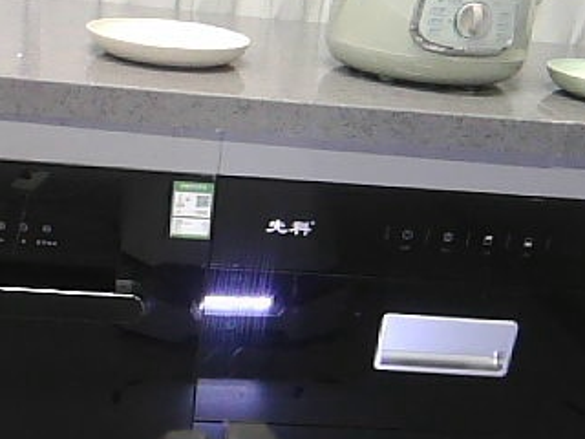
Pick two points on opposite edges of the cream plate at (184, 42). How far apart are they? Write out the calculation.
Real span ≈ 17.5 cm
Opposite edges: (93, 37), (246, 47)
Apparent span = sqrt((246 - 93)^2 + (47 - 37)^2) = 153 px
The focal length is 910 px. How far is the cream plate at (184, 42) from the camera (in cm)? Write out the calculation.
Distance = focal length * real span / apparent span = 910 * 17.5 / 153 = 104.1 cm
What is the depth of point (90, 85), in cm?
92.1
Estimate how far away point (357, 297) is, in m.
1.043
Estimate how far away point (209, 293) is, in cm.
102.7
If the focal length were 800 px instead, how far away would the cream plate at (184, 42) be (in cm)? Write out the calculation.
Distance = focal length * real span / apparent span = 800 * 17.5 / 153 = 91.5 cm
